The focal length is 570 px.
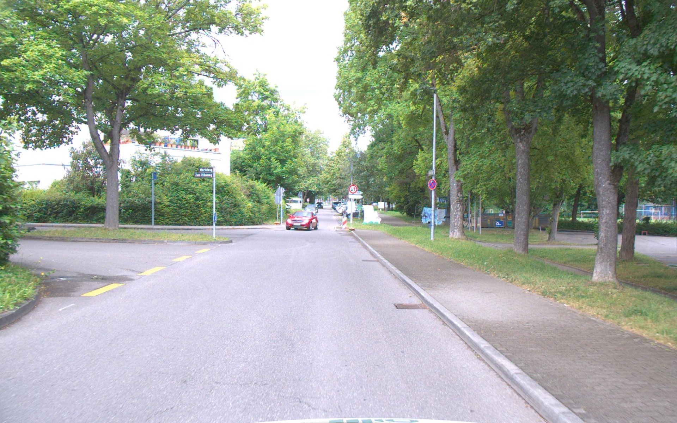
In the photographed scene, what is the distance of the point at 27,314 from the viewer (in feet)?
25.7

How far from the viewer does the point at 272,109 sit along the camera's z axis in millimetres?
65709

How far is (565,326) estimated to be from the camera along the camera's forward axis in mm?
7038

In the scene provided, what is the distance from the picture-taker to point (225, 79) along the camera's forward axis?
2264cm

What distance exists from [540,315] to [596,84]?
183 inches

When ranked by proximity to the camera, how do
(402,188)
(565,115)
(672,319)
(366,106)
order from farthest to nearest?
(402,188) → (366,106) → (565,115) → (672,319)

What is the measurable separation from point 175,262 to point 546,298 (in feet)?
33.0

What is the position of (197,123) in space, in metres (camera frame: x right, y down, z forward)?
(-6.60, -3.62, 25.58)

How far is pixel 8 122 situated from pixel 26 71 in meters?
12.4

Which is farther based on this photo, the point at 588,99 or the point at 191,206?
the point at 191,206

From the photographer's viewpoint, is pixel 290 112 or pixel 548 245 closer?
pixel 548 245

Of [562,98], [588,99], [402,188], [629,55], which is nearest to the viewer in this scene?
[629,55]

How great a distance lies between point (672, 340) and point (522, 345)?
160cm

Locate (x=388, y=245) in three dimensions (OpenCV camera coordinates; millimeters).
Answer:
(1778, 1461, 23102)

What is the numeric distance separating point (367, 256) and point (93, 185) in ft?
70.3

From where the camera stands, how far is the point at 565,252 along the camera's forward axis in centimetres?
2873

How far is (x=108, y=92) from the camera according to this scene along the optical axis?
26.2 metres

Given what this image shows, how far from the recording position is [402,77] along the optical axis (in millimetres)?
10398

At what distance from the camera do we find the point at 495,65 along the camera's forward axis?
434 inches

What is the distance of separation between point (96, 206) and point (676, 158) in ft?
100

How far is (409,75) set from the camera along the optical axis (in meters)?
10.4

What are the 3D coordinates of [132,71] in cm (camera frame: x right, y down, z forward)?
(-850, -521, 2285)

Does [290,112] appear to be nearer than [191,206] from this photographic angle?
No
